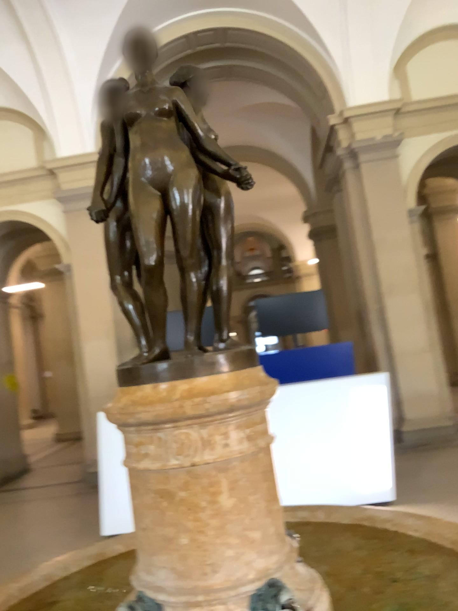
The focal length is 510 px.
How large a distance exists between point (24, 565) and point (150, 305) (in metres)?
1.33

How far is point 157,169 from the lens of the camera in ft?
4.69

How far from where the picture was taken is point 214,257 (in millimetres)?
1654

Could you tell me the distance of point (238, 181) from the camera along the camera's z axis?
5.12 ft

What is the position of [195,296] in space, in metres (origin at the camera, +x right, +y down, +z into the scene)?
(-0.10, -0.02, 1.48)

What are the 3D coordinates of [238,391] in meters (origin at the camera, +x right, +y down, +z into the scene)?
(0.02, 0.24, 1.38)

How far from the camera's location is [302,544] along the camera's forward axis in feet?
6.97

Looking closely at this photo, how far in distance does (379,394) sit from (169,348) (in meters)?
3.61

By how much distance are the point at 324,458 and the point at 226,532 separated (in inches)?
140

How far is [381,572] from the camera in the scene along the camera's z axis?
184 cm

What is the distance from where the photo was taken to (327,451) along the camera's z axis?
15.4 feet

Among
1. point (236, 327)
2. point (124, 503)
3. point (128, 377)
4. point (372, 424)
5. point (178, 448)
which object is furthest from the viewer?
point (372, 424)

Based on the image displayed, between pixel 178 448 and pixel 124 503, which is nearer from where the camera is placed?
pixel 178 448

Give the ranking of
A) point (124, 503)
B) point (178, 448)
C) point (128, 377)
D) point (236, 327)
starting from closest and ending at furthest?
point (178, 448) < point (128, 377) < point (236, 327) < point (124, 503)

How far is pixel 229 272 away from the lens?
5.46 feet

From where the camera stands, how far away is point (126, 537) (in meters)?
2.29

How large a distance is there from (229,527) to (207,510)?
0.24 ft

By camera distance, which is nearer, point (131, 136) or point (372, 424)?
point (131, 136)

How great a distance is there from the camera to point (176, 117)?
1519 millimetres

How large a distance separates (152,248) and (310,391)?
356cm

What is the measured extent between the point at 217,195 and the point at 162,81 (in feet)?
1.26

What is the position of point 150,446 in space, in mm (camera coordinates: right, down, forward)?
(-215, 384, 1386)

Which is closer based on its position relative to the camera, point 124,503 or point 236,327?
point 236,327
